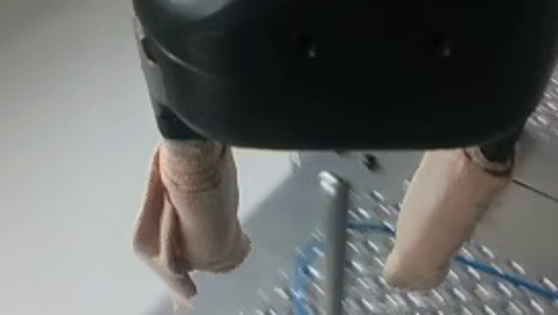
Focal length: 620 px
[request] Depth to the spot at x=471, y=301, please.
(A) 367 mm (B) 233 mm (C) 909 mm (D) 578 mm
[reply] A
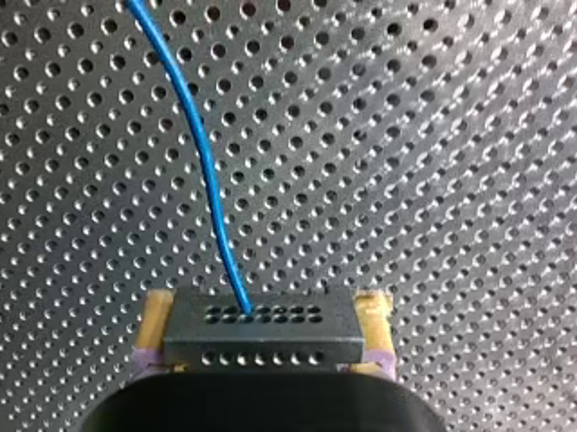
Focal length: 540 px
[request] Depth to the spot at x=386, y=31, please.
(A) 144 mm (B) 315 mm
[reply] B
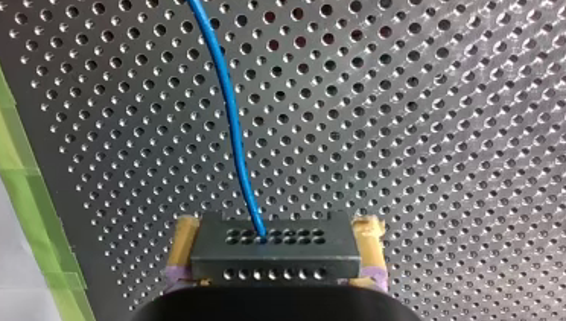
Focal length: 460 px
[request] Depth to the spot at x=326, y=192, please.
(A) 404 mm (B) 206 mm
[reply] A
